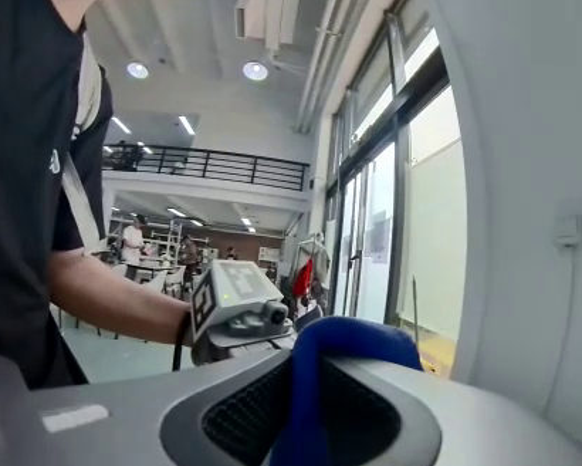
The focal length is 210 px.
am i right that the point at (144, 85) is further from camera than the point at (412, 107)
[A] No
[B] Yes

[B]

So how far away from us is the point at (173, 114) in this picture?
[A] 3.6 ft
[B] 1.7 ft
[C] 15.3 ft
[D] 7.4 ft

[C]

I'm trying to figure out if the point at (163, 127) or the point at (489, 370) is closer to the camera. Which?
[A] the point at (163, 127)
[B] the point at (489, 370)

[B]

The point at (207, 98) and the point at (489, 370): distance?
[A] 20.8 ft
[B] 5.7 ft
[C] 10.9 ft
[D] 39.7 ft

[A]

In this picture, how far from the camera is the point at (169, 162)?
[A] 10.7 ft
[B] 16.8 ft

[B]

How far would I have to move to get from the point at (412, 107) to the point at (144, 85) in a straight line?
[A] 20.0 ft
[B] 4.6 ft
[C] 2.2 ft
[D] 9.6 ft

[A]

